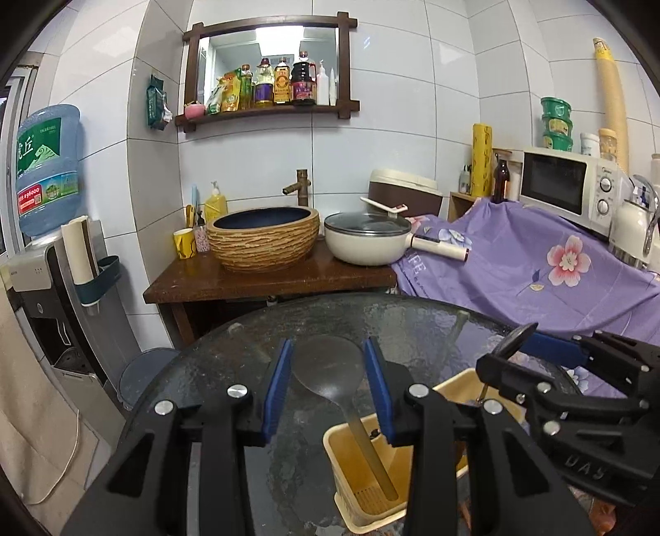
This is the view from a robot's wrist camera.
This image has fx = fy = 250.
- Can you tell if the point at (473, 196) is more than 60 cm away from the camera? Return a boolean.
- true
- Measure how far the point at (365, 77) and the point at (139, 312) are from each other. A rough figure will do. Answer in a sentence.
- The distance from the point at (365, 77) to the point at (139, 312) is 134 cm.
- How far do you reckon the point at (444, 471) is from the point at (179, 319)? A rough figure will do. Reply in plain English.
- Straight-line distance, the point at (444, 471) to the point at (179, 319): 86 cm.
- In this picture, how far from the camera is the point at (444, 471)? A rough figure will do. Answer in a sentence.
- Along the camera's viewing axis, the point at (444, 471) is 4 cm out.
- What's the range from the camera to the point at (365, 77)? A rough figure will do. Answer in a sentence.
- The distance from the camera to the point at (365, 77) is 86 cm.
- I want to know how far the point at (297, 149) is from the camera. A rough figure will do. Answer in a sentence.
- The photo places the point at (297, 149) at a depth of 97 cm.
